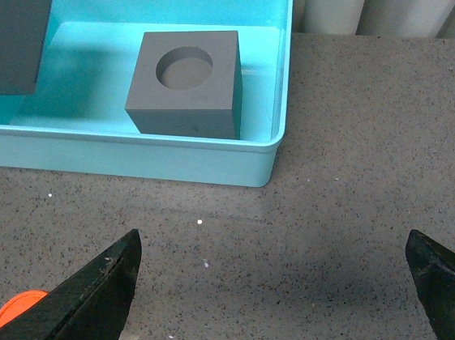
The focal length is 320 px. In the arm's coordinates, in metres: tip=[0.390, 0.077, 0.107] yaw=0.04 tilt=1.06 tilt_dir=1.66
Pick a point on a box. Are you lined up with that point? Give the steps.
Box: at (102, 19)
Going straight down, the gripper lands at: (269, 310)
Gap right in the image ~ -0.208 m
Gap up in the image ~ 0.352 m
Image right, in the arm's axes = (cos(yaw), sin(yaw)) = (cos(0.04), sin(0.04)) = (0.999, 0.040)
Image up, in the arm's axes = (-sin(yaw), cos(yaw)) = (-0.040, 0.999)
Move = gap right * image right + gap up * image up = -0.208 * (0.999, 0.040) + 0.352 * (-0.040, 0.999) = (-0.222, 0.343) m
Goal = tip + move = (0.390, 0.077) + (-0.222, 0.343) = (0.168, 0.420) m
Length of the move = sqrt((-0.222)**2 + 0.343**2) = 0.409 m
Lined up (within 0.02 m)? 0.409 >= 0.02, so no
